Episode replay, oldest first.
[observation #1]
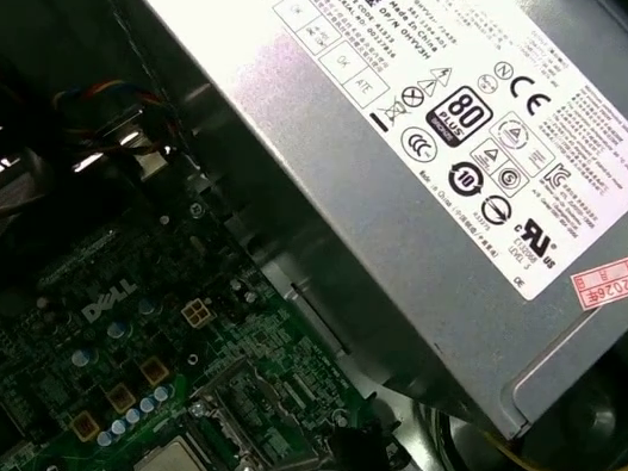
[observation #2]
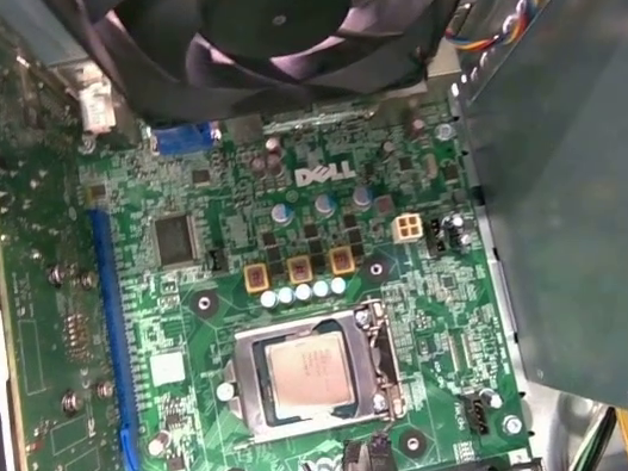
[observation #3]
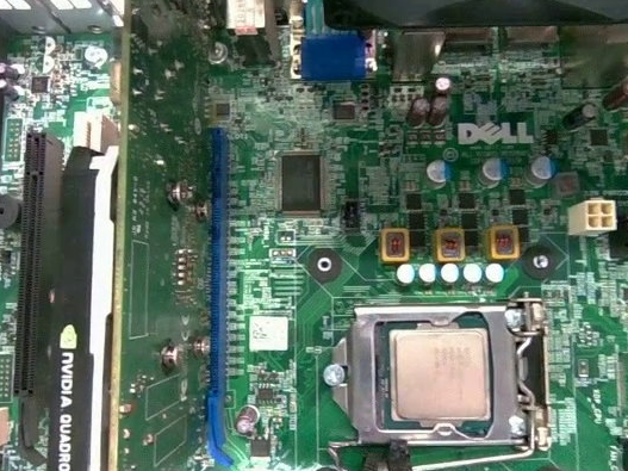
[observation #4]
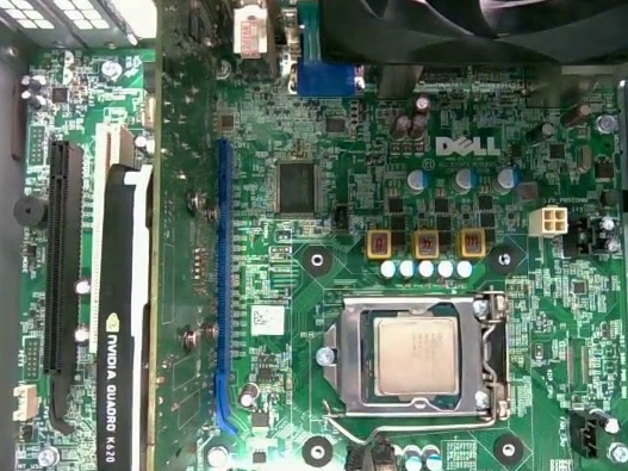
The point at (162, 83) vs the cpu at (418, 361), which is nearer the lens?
the point at (162, 83)
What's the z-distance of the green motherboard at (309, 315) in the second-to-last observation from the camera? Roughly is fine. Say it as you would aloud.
six inches
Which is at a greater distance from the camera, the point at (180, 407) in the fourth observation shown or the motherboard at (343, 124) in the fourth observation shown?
the motherboard at (343, 124) in the fourth observation shown
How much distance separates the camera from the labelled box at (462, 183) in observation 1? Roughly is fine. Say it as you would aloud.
four inches
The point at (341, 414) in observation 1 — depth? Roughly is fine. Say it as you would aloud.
eight inches
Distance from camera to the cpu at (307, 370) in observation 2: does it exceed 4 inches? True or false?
true
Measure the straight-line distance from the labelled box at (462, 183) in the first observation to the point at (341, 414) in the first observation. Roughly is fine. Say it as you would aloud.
six inches
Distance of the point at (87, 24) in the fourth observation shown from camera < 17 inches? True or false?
true
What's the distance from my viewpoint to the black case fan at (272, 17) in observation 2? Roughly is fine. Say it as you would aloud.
five inches
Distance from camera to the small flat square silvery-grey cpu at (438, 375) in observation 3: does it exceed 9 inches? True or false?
false
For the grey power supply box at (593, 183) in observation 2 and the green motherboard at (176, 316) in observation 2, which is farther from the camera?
the green motherboard
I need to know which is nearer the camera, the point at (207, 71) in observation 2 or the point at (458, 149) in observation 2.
the point at (207, 71) in observation 2
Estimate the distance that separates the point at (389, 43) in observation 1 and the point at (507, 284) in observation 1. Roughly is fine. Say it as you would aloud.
two inches
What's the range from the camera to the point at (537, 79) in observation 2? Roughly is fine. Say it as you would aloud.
six inches
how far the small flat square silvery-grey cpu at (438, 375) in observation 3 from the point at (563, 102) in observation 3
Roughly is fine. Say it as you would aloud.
four inches
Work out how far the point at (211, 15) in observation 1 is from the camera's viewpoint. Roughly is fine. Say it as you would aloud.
four inches
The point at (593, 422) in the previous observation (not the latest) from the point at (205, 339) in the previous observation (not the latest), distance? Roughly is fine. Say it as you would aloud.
five inches
